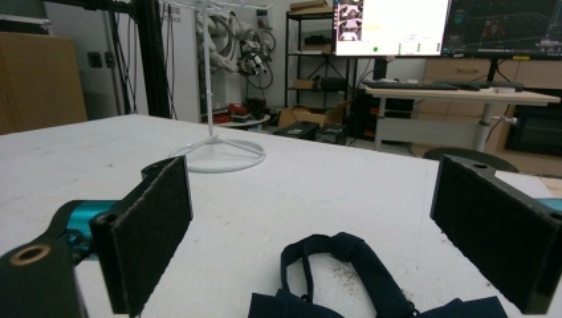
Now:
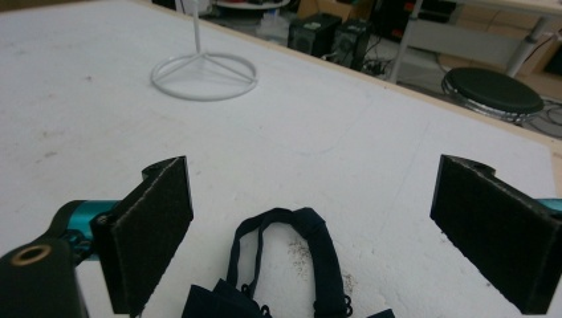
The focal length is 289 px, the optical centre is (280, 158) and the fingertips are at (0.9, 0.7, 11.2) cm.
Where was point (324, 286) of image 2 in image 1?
[382, 295]
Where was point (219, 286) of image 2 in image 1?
[280, 293]
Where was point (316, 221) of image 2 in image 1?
[355, 241]
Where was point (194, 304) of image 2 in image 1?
[258, 307]
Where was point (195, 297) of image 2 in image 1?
[258, 302]
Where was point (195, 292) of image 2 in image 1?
[257, 298]
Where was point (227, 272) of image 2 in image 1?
[281, 287]
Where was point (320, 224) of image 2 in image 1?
[360, 243]
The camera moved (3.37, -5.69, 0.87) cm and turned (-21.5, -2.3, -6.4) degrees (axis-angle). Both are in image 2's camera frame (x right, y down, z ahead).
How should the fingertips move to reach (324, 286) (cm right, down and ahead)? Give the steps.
In image 1: (382, 295)
Lens distortion: small
Without the rotation = (382, 295) rotated by (21.5, 2.3, 6.4) degrees = (375, 188)
Shift in y = 188 - 286 = -98 px
Pixels from centre = 188 - 158 = 30 px
Depth = (focal length * move down - pixels from centre * move ahead) / shift = (289 * (-5.69) - 30 * 0.87) / (-98) = (-1644.41 - 26.1) / (-98) = -1670.51 / (-98) = 17.0 cm
Right of the camera = (x - centre x) * depth / focal length = (324 - 280) * 17.0 / 289 = 2.6 cm
Down from the camera = (y - centre y) * depth / focal length = (286 - 158) * 17.0 / 289 = 7.5 cm
Offset = (right, down, depth) - fingertips = (2.6, 7.5, 17.0) - (0.9, 0.7, 11.2) = (1.7, 6.8, 5.8) cm
Between the fingers? no
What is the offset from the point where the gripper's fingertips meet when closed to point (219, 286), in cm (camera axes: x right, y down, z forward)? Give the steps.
In image 1: (280, 293)
Lens distortion: small
Without the rotation = (280, 293) rotated by (21.5, 2.3, 6.4) degrees = (283, 176)
Shift in y = 176 - 286 = -110 px
Pixels from centre = 176 - 158 = 18 px
Depth = (focal length * move down - pixels from centre * move ahead) / shift = (289 * (-5.69) - 18 * 0.87) / (-110) = (-1644.41 - 15.66) / (-110) = -1660.07 / (-110) = 15.1 cm
Right of the camera = (x - centre x) * depth / focal length = (219 - 280) * 15.1 / 289 = -3.2 cm
Down from the camera = (y - centre y) * depth / focal length = (286 - 158) * 15.1 / 289 = 6.7 cm
Offset = (right, down, depth) - fingertips = (-3.2, 6.7, 15.1) - (0.9, 0.7, 11.2) = (-4.1, 6.0, 3.9) cm
Between the fingers? no
